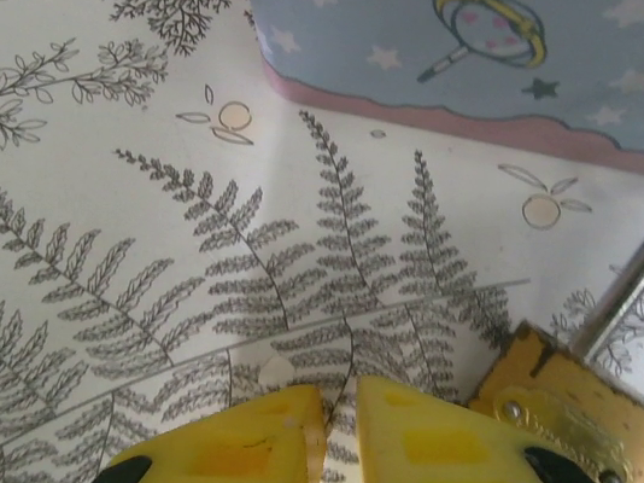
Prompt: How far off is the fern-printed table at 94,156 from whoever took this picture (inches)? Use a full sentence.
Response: From the viewpoint of this photo, the fern-printed table at 94,156 is 4.2 inches away.

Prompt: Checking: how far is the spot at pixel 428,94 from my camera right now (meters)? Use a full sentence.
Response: The depth of the spot at pixel 428,94 is 0.097 meters.

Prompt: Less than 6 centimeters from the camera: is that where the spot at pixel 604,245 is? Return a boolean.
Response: false

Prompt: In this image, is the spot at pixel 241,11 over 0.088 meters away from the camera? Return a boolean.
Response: true

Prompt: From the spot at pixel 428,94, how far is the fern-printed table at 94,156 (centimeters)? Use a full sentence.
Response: From the spot at pixel 428,94 to the fern-printed table at 94,156 it is 7.6 centimeters.

